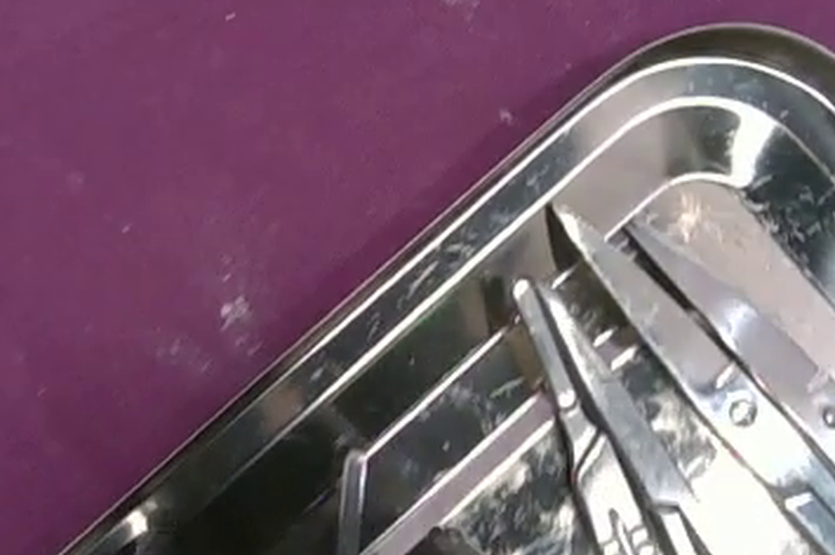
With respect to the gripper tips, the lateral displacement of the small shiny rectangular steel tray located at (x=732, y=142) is 0.08m to the right.
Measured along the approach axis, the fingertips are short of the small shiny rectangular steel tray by 0.06m.
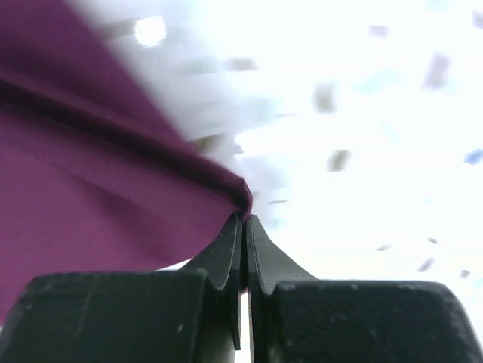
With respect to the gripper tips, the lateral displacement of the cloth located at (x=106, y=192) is 0.08m to the left.
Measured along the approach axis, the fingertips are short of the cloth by 0.03m.
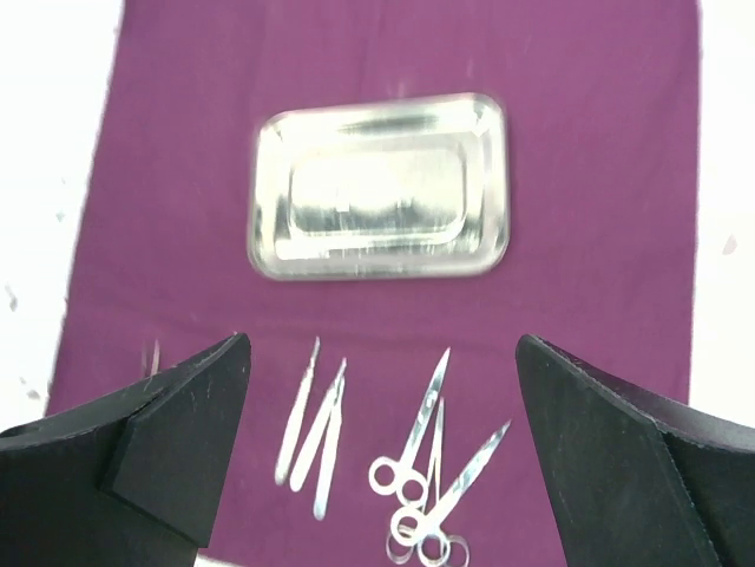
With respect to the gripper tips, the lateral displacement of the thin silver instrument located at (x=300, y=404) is 0.08m to the left.
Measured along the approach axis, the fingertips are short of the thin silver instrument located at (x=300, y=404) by 0.11m.
